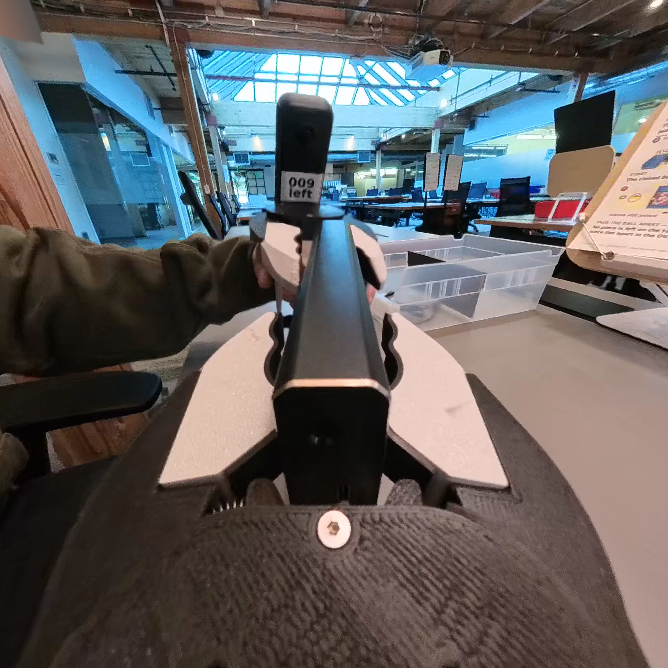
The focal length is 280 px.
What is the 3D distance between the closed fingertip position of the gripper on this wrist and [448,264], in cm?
27.6

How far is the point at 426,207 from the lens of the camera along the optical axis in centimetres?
316.8

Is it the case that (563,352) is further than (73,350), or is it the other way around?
(563,352)

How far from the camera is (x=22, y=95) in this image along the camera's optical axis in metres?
3.402

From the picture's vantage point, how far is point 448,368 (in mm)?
93

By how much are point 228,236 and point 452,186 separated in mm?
2564

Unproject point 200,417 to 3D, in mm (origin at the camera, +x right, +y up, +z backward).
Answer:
(-36, -22, -76)

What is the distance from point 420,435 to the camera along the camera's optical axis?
0.233 ft

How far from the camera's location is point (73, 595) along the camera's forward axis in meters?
0.045

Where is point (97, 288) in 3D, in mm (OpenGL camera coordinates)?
(-219, 42, -260)

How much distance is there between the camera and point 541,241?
5.969ft

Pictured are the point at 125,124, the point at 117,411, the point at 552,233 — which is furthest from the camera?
the point at 125,124

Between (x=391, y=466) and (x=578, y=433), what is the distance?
0.815 feet

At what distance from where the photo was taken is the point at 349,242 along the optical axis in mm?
150

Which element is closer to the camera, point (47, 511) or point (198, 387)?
point (198, 387)

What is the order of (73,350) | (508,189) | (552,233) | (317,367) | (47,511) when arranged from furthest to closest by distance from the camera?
(508,189) > (552,233) > (73,350) > (47,511) > (317,367)

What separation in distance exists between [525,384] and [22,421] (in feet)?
1.725

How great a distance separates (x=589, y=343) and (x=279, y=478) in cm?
41.3

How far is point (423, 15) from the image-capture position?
396.1cm

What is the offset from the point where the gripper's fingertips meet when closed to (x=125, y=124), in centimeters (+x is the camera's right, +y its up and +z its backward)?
(-361.3, 361.7, -470.9)

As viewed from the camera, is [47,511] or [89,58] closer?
[47,511]

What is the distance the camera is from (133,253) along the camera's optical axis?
0.275 m

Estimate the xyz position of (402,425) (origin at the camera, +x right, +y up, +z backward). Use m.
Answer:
(0.018, -0.024, -0.074)

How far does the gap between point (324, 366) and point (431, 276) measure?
13.22 inches

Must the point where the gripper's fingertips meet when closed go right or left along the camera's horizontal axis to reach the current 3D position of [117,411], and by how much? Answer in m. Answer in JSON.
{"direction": "left", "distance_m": 0.246}

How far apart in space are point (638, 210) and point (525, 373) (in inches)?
9.73

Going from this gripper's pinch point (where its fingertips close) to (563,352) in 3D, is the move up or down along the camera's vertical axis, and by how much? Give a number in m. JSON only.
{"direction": "down", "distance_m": 0.031}
